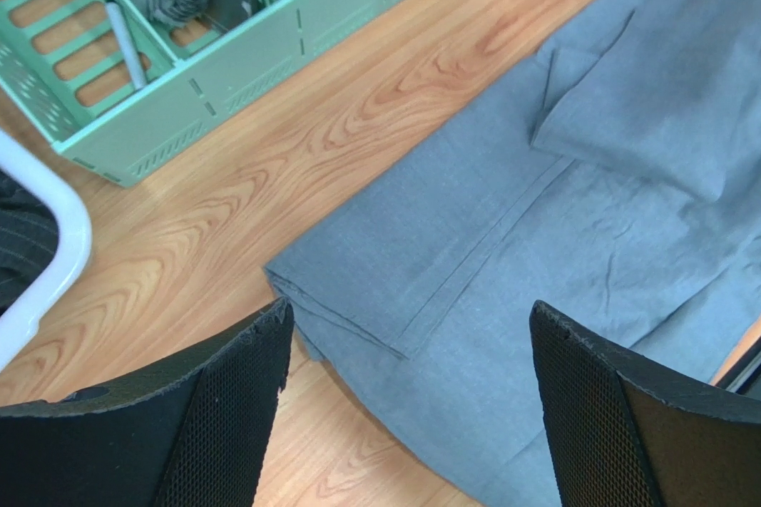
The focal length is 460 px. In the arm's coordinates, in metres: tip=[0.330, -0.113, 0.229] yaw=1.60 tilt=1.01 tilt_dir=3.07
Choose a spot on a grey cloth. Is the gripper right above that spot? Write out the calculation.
Grey cloth: at (625, 192)
Spot straight below the gripper: (369, 314)
Offset right in the image ≈ 0.223 m
Offset up in the image ≈ 0.109 m
Image right, in the arm's axes = (cos(yaw), sin(yaw)) = (cos(1.60), sin(1.60)) = (-0.029, 1.000)
Image up, in the arm's axes = (-sin(yaw), cos(yaw)) = (-1.000, -0.029)
Move = offset right × image right + offset up × image up = 0.223 × (-0.029, 1.000) + 0.109 × (-1.000, -0.029) = (-0.115, 0.220) m
Target = tip + move = (0.330, -0.113) + (-0.115, 0.220) = (0.215, 0.107) m
Distance to move = √((-0.115)² + 0.220²) = 0.248 m
Lined up (within 0.02 m)? 0.248 ≥ 0.02, so no
